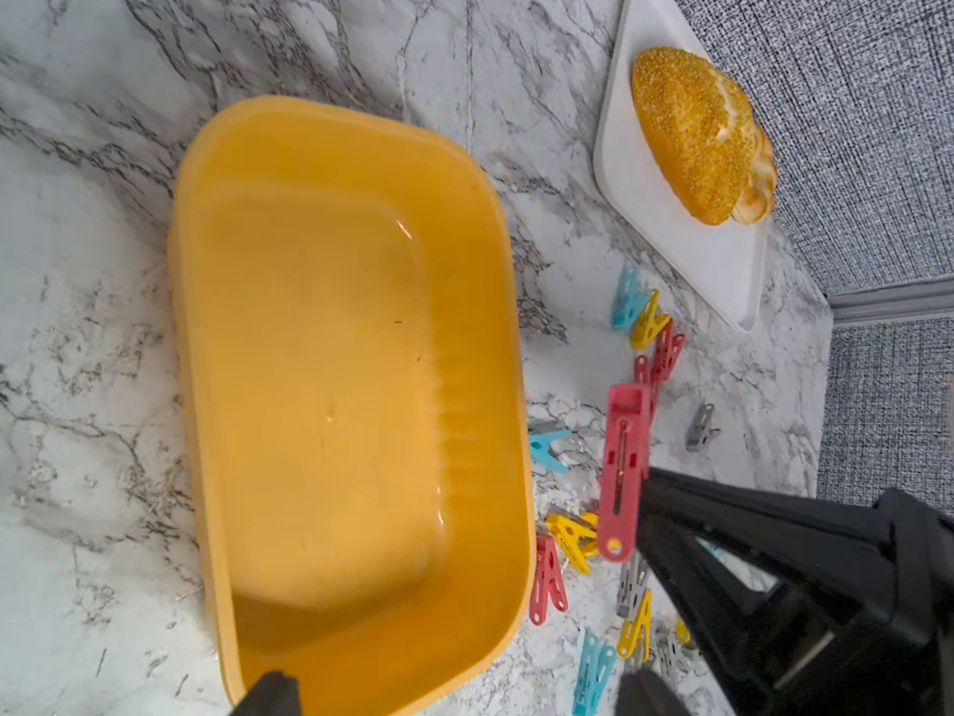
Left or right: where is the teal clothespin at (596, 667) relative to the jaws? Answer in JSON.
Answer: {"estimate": "right"}
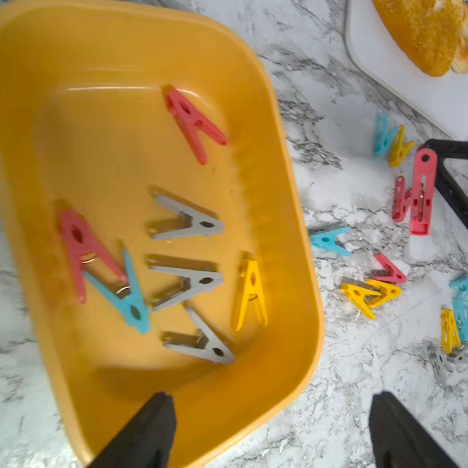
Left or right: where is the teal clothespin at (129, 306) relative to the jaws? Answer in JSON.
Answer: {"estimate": "left"}
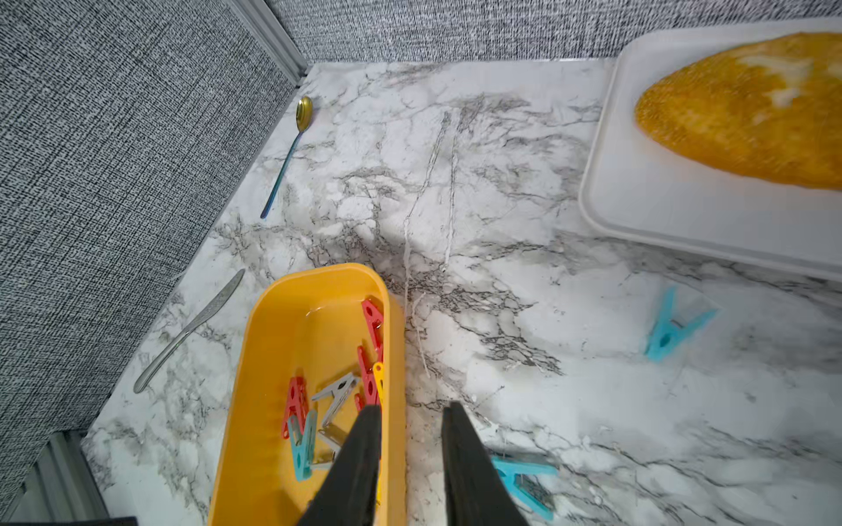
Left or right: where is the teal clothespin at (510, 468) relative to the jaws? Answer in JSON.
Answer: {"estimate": "right"}
